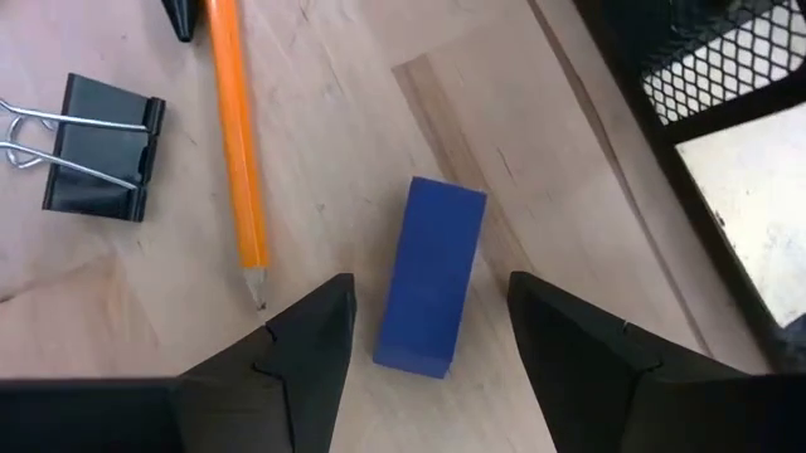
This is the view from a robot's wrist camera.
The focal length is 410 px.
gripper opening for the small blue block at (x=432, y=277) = 0.019 m.
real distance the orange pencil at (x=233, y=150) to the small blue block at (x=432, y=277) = 0.058 m.
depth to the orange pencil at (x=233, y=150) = 0.102 m.
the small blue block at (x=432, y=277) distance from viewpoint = 0.100 m.
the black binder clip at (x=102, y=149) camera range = 0.098 m.
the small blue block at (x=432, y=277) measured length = 0.047 m.
